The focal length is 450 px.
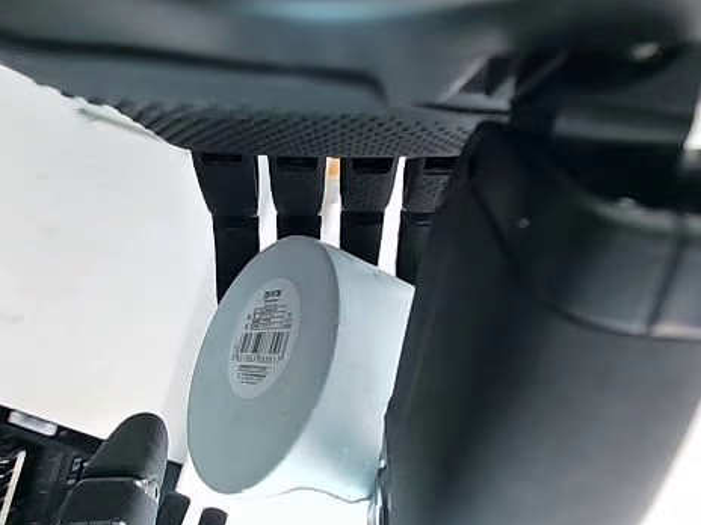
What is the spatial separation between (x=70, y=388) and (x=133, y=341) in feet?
0.345

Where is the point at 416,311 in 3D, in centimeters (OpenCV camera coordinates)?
(1.0, 0.8, 7.0)

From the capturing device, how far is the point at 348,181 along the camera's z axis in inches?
5.85

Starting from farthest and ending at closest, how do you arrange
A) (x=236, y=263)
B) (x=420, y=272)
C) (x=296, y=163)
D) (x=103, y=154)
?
1. (x=103, y=154)
2. (x=236, y=263)
3. (x=296, y=163)
4. (x=420, y=272)

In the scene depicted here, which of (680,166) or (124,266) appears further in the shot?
(124,266)

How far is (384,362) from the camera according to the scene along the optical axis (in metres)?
0.104

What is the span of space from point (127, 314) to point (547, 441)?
1.955 ft

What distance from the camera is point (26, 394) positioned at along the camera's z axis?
0.562 meters

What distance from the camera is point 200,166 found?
134mm

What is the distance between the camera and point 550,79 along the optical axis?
0.053m

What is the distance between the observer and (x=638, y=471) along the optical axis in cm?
5.4

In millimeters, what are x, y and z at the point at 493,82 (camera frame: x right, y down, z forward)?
(20, -25, 64)

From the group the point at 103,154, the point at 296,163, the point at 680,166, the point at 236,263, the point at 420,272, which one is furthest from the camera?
the point at 103,154

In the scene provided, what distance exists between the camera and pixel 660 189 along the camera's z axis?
4.7 centimetres

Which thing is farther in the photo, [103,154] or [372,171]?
[103,154]

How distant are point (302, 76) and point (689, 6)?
0.046 meters

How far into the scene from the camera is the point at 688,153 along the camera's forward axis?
5.2cm

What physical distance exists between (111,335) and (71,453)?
0.170 meters

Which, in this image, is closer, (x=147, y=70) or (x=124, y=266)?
(x=147, y=70)

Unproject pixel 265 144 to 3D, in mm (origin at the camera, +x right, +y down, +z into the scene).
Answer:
(-21, -29, 113)

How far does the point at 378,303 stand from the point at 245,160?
0.193 feet

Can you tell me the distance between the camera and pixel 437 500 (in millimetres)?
61

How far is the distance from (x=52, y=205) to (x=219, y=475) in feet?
1.885
